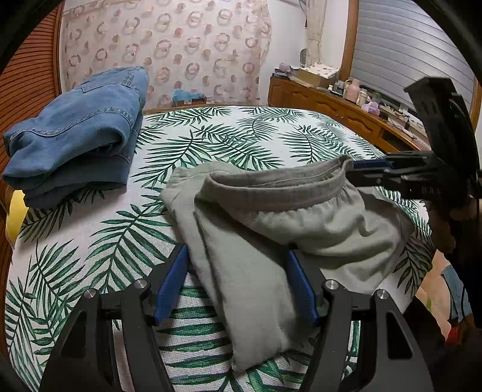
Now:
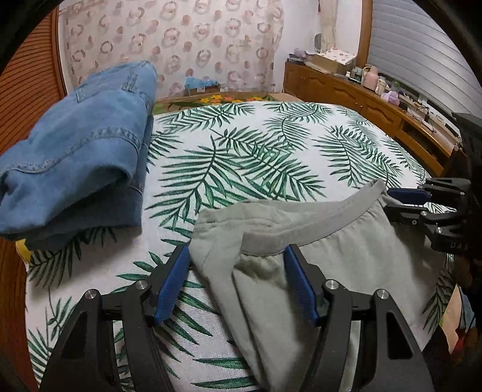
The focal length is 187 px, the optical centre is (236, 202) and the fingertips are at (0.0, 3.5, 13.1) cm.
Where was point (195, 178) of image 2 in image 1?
[174, 157]
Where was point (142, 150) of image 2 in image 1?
[133, 133]
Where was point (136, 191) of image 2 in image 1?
[125, 160]
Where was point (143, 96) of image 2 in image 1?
[137, 92]
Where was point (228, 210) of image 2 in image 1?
[197, 168]
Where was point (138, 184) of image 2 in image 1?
[127, 156]
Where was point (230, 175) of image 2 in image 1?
[202, 155]
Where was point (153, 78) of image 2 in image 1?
[146, 81]
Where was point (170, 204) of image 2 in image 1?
[152, 173]
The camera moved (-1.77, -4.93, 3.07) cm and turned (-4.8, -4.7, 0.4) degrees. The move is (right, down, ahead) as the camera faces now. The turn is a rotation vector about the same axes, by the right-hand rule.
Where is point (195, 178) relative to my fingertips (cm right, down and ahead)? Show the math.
Same point in image 1: (174, 157)
Lens distortion: too large to triangulate
Depth by eye ≈ 18.3 cm
Right of the camera = (x − centre x) × depth ÷ focal length = (195 − 236) × 18.3 ÷ 187 = -4.0 cm
Down from the camera = (y − centre y) × depth ÷ focal length = (178 − 202) × 18.3 ÷ 187 = -2.3 cm
Offset = (right, down, depth) − fingertips = (-4.0, -2.3, 18.3) − (0.0, 3.5, 13.1) = (-4.0, -5.8, 5.2) cm
Would the fingertips close on that exact spot? no
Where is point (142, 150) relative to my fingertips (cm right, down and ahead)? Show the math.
Same point in image 1: (133, 133)
Lens distortion: too large to triangulate
Depth by eye ≈ 16.9 cm
Right of the camera ≈ -9.6 cm
Down from the camera ≈ -5.4 cm
Offset = (right, down, depth) − fingertips = (-9.6, -5.4, 16.9) − (0.0, 3.5, 13.1) = (-9.6, -8.9, 3.8) cm
Would the fingertips close on that exact spot? no
